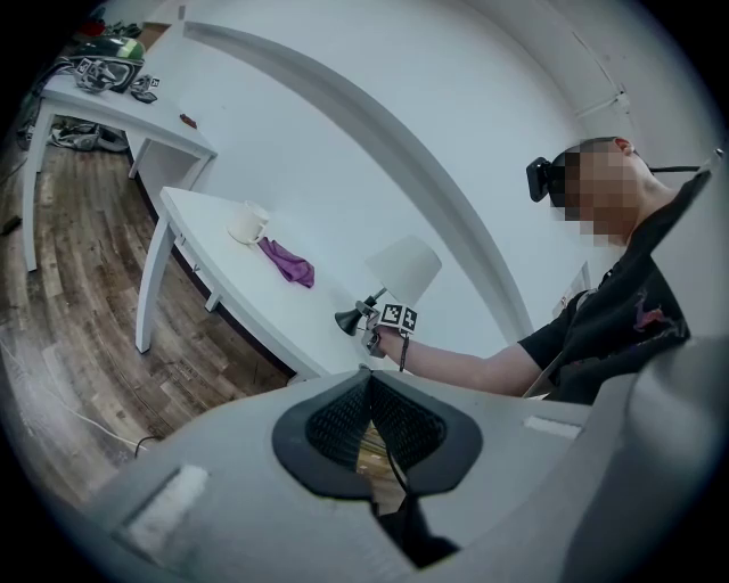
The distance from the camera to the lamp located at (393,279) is 451 mm.
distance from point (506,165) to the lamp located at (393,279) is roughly 858 mm
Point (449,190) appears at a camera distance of 701 mm.
